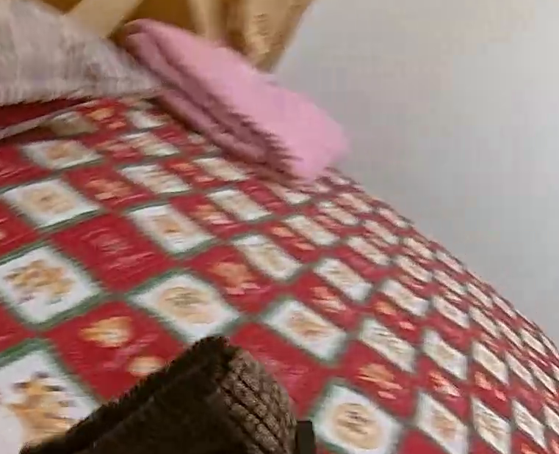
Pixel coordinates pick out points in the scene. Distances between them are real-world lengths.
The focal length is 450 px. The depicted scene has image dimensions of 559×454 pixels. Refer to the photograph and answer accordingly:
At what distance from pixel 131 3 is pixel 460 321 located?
0.98 m

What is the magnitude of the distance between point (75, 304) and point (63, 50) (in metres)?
0.31

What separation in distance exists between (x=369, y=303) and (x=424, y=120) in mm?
1438

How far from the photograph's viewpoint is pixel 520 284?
1876 millimetres

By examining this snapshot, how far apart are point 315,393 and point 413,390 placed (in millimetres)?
153

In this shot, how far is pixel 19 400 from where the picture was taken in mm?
223

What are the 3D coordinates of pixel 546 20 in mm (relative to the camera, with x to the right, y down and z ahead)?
(1156, -986, 1600)

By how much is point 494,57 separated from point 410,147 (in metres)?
0.57

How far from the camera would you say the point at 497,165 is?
1.81m

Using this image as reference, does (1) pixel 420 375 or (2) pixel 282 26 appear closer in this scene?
(1) pixel 420 375

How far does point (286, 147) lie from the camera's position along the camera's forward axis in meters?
0.85

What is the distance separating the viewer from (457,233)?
75.07 inches

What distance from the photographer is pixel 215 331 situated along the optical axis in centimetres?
38.6

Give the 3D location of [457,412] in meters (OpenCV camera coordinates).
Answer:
(0.223, 0.220, 0.486)

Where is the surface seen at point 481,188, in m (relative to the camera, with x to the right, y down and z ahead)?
(0.883, -0.199, 1.843)

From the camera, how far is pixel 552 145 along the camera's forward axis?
1.72 meters

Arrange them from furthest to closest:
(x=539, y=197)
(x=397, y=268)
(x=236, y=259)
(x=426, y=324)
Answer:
(x=539, y=197) → (x=397, y=268) → (x=426, y=324) → (x=236, y=259)

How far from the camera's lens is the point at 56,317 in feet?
0.99

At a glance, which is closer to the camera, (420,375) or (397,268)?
(420,375)

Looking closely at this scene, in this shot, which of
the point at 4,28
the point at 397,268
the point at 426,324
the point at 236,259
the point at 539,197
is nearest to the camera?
the point at 4,28

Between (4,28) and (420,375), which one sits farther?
(420,375)

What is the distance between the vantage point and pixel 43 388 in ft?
0.80

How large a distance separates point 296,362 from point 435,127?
1669 mm
